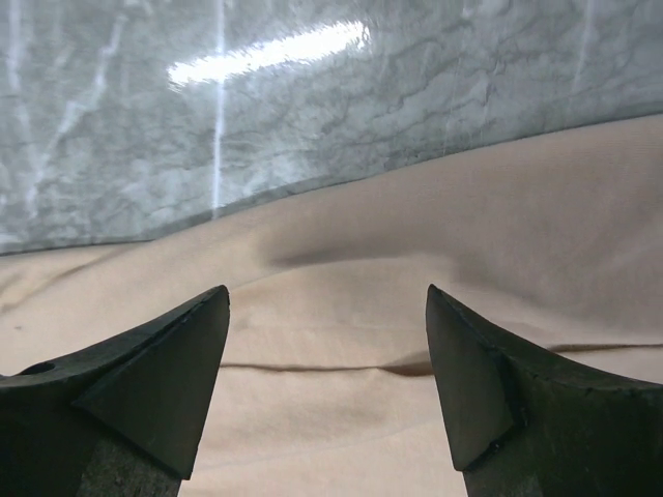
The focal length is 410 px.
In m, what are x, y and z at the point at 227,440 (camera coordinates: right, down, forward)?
(-0.072, 0.123, 0.257)

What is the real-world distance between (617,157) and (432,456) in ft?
0.549

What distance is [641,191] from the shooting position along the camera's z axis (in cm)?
13.4

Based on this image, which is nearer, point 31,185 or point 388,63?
point 388,63

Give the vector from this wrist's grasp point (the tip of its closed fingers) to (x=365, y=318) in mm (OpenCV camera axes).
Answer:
(17, 15, 39)

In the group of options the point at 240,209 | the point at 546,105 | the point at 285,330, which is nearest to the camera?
the point at 546,105

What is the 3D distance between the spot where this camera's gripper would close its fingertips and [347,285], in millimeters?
35

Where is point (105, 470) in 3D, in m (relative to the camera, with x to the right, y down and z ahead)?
(-0.043, 0.041, 0.074)

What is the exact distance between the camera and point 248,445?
25.4cm

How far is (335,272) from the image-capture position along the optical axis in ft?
0.597

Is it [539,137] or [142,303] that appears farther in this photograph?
[142,303]

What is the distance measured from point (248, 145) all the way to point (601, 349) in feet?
0.543

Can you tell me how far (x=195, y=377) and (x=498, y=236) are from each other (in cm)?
11.6

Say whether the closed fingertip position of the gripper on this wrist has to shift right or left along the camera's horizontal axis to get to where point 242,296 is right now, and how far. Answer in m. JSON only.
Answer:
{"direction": "left", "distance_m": 0.043}

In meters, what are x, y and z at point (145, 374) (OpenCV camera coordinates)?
(-0.042, 0.027, 0.086)

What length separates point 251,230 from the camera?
0.185 metres

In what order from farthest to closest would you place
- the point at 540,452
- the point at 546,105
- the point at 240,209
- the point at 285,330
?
the point at 285,330
the point at 240,209
the point at 546,105
the point at 540,452

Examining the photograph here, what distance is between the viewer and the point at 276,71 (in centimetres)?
15.2

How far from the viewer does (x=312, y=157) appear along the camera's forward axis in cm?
16.2

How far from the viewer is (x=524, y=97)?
13.2 centimetres

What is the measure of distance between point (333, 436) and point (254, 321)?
82 millimetres

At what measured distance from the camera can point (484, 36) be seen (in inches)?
5.05

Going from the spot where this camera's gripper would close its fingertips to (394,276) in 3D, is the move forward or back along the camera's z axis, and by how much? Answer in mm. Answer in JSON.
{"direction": "forward", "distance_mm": 25}

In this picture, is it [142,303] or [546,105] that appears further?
[142,303]

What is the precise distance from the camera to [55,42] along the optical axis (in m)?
0.173

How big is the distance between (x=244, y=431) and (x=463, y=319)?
19.4 centimetres

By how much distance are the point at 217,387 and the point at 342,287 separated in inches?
4.36
